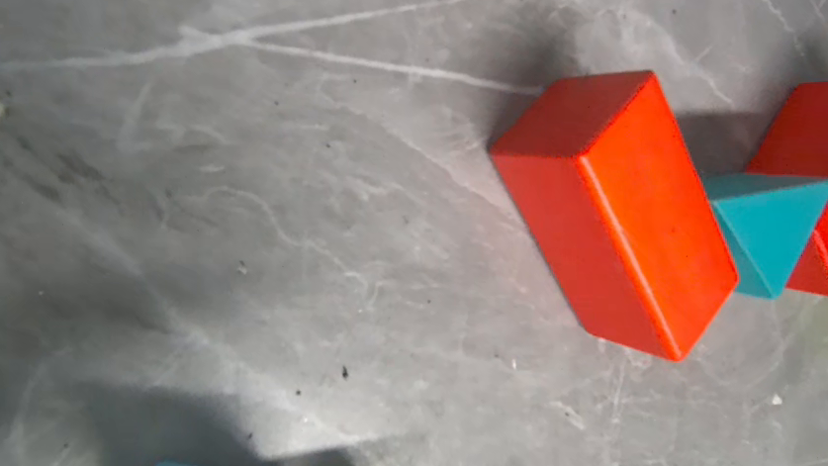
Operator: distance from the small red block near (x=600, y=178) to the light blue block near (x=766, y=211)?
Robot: I get 6.1 cm.
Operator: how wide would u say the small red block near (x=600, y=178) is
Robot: Roughly 4.0 cm.
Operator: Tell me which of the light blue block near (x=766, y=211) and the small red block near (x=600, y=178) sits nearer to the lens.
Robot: The small red block sits closer.
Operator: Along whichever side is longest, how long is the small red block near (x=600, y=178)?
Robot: Estimated 6.7 cm.
